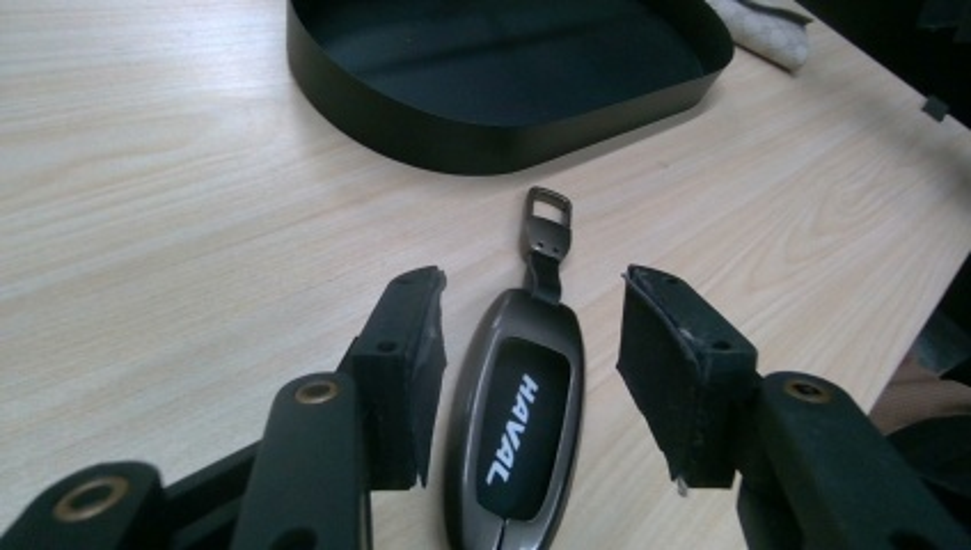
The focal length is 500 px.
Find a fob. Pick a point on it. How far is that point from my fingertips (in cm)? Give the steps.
Where the fingertips would meet: pixel (528, 308), depth: about 11.4 cm
Fob: pixel (532, 303), depth: about 17.3 cm
Forward = object depth - fingertip depth = 17.3 - 11.4 = 5.9 cm
Right of the fingertips: about 0.7 cm
Down from the fingertips: about 0.2 cm
Distance = sqrt(forward^2 + right^2 + down^2) = sqrt(5.9^2 + 0.7^2 + 0.2^2) = 5.9 cm
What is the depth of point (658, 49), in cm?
34.8
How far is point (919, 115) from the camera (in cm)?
44.1
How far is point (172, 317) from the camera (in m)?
0.15
